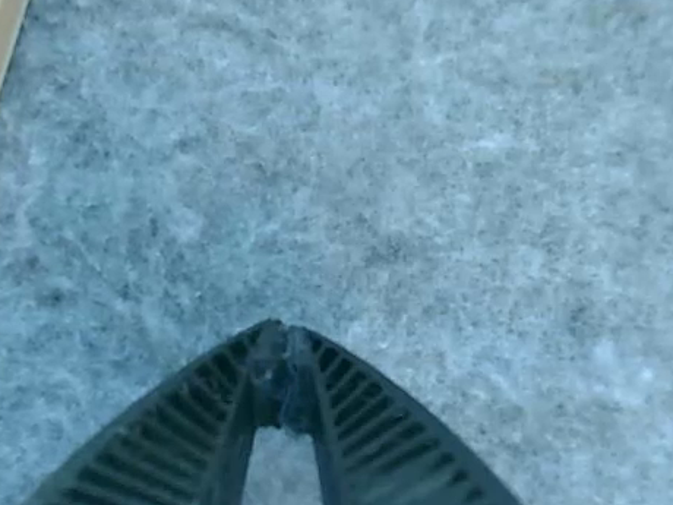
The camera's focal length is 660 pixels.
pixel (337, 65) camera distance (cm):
14.2
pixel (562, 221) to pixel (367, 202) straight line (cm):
4.0
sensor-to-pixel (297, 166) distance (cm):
14.0
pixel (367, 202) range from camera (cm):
13.8
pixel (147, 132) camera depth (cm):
14.2
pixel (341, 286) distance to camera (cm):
13.7
